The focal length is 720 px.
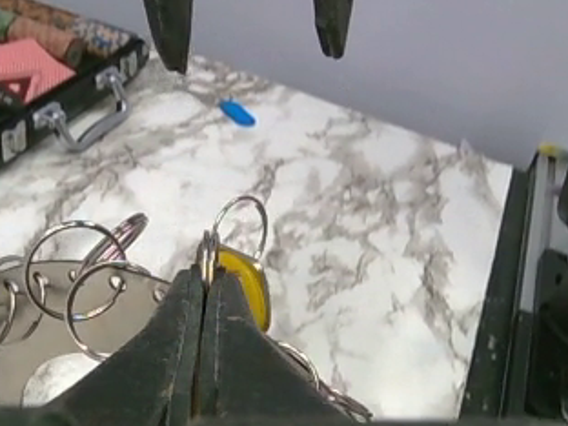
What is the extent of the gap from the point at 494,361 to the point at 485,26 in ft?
1.270

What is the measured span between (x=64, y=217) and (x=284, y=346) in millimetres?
196

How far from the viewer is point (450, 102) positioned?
80.2 centimetres

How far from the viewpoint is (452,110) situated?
805 mm

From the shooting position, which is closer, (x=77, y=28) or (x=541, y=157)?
(x=77, y=28)

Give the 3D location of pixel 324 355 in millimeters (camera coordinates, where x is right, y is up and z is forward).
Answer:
(26, -94, 474)

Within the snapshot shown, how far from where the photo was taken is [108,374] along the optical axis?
3.57 inches

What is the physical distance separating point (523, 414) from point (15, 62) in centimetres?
51.7

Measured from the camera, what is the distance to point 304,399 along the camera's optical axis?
0.084 m

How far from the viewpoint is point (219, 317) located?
116 millimetres

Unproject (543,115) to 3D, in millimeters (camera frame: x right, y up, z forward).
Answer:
(277, 105, 778)

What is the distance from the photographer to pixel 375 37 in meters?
0.790

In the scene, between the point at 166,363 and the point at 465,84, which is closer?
the point at 166,363

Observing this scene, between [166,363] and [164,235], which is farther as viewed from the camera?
[164,235]

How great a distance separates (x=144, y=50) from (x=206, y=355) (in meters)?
0.668

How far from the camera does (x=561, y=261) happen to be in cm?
61.9

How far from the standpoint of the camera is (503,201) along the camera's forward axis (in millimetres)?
696

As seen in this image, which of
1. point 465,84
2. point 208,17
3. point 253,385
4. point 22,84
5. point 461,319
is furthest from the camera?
point 208,17

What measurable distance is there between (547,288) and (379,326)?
0.532 ft

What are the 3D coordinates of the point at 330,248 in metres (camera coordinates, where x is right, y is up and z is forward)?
(0.036, -0.028, 0.570)

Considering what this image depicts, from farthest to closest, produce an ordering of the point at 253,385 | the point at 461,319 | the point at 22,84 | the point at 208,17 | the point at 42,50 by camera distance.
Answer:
the point at 208,17 > the point at 42,50 > the point at 22,84 > the point at 461,319 > the point at 253,385

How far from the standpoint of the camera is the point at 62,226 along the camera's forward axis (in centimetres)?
51.0

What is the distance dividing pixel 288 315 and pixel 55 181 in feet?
0.723
